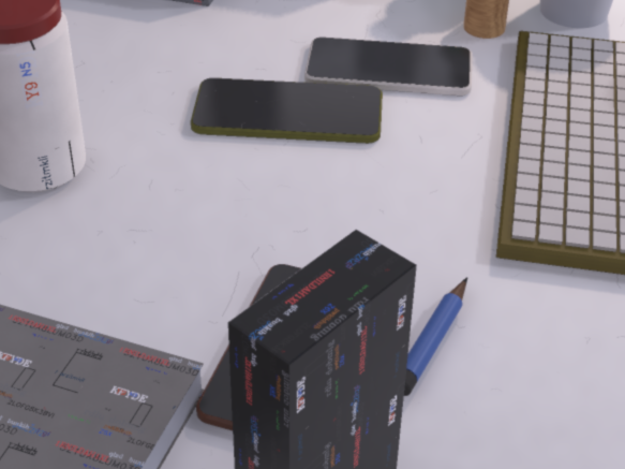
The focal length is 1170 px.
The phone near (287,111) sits 963 millimeters from the camera.
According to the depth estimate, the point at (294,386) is 528 millimeters from the camera.
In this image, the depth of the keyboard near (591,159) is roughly 909 millimeters.
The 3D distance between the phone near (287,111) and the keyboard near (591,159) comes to 247 millimeters.
